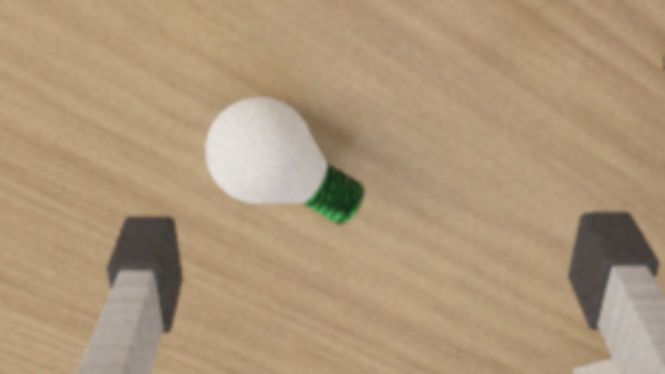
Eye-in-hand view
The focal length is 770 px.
**Could you work out the distance between pixel column 483, row 169 and the bulb seen at column 278, row 160? Measure in cm.**
~5.8 cm

**I need the actual distance from pixel column 227, row 328 to pixel column 229, row 352, not the on-screen one. Measure in cm.**
~1.1 cm

**Need depth of pixel column 483, row 169 from the camera. Measure in cm.**
~19.1 cm

**Tell me the distance from the viewpoint to the bulb seen at column 278, row 160. Measure in cm.**
~16.1 cm

